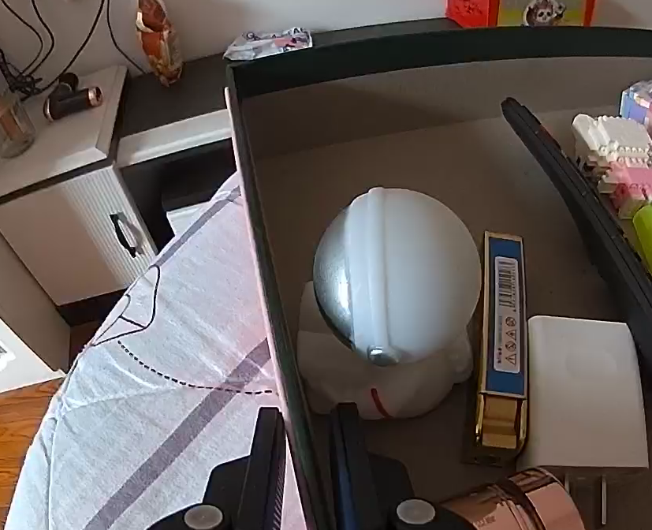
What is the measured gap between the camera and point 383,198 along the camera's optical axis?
117 millimetres

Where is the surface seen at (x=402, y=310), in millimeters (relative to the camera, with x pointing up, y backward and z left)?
(-10, -107, -17)

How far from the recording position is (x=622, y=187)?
0.19 metres

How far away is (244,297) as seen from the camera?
187mm

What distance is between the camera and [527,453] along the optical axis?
119mm

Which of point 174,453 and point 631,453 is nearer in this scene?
point 631,453

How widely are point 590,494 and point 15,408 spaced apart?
3.919ft

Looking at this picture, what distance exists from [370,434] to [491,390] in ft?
0.13

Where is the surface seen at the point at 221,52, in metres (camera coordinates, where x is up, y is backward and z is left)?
(0.509, -1.060, 0.243)

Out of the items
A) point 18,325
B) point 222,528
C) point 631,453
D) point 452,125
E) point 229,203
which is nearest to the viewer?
point 222,528

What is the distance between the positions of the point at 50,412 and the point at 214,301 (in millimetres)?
82

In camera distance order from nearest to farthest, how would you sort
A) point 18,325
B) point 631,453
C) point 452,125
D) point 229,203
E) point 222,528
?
point 222,528 < point 631,453 < point 229,203 < point 452,125 < point 18,325

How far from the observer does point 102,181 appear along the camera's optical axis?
81.2 centimetres

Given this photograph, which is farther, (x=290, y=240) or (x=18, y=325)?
(x=18, y=325)

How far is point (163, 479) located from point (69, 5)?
1.10m

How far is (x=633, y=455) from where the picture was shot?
4.35 inches

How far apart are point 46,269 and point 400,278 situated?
104.1 cm

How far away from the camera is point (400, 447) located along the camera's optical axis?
136 millimetres

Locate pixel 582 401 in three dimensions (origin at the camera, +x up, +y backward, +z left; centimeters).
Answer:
(-3.8, -12.3, -7.5)

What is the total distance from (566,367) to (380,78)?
0.16 m

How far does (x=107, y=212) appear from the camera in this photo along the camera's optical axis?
0.87 metres

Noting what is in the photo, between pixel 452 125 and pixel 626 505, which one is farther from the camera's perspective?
pixel 452 125

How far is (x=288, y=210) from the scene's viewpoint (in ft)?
0.69
